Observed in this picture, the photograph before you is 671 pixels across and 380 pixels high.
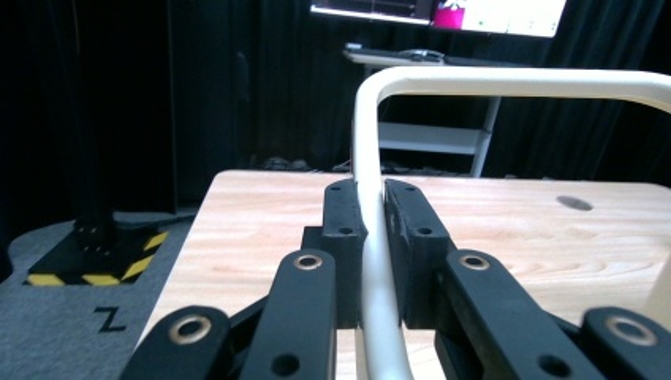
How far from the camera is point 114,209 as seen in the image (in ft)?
4.341

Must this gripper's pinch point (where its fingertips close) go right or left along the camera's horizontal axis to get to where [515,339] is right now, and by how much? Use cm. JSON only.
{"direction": "right", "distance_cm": 1.7}

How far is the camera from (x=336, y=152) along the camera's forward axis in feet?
6.881

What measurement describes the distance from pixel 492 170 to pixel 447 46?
2.817 ft

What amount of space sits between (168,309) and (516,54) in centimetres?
219.4

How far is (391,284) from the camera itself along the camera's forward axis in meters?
0.085

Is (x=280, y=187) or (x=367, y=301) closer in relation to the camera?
(x=367, y=301)

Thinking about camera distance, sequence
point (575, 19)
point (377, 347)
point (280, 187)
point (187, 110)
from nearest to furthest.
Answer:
point (377, 347) < point (280, 187) < point (187, 110) < point (575, 19)

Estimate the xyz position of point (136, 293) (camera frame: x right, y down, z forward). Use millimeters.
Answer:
(-640, 329, 1096)

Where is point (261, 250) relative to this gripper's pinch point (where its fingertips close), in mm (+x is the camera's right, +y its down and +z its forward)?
(-86, 54, 239)

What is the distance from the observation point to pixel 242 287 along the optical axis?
11.93 inches

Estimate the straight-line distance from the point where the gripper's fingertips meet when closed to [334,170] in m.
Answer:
1.990

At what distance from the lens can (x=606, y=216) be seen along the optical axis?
50.3 cm

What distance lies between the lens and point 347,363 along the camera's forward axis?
0.243 metres

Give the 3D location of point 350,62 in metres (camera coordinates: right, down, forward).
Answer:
(0.077, -0.704, 1.878)

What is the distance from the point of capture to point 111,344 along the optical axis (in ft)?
3.030

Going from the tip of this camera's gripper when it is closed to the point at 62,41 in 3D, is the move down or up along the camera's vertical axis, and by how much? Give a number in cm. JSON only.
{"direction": "up", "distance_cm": 43.1}

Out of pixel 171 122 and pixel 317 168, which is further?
pixel 317 168

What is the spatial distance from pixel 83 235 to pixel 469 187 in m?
1.282

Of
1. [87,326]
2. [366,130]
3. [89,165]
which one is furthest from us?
[89,165]

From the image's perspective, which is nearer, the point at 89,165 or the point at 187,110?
the point at 89,165

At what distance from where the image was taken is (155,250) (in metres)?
1.279

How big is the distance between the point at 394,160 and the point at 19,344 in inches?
76.87

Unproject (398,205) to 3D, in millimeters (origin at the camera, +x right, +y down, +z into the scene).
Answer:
(16, 4, 90)

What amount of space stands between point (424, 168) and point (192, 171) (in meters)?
1.490

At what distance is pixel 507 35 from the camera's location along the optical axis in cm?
169.9

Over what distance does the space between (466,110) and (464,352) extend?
2.129m
